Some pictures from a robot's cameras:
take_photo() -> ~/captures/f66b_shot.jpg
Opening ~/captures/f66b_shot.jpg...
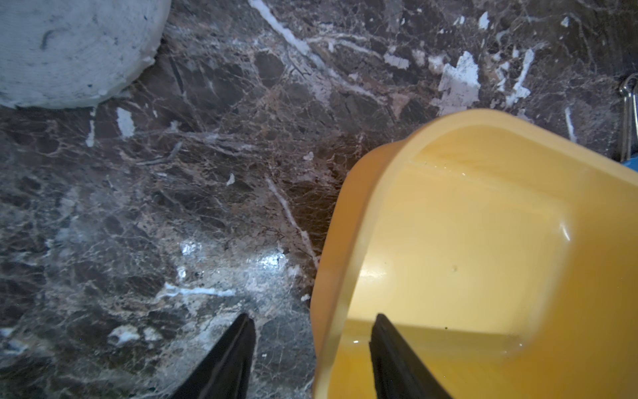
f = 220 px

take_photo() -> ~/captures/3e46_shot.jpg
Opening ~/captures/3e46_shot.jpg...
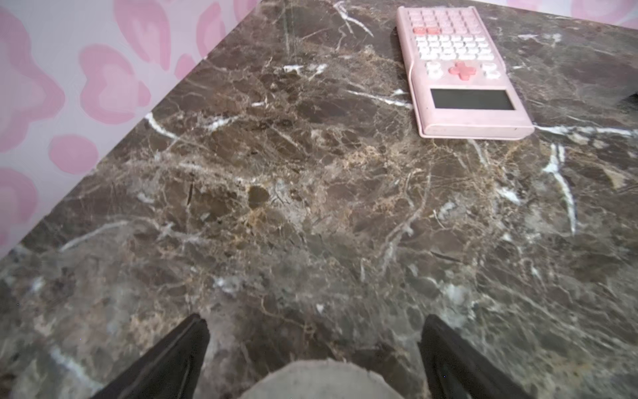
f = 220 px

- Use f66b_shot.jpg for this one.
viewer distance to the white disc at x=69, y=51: 99 mm
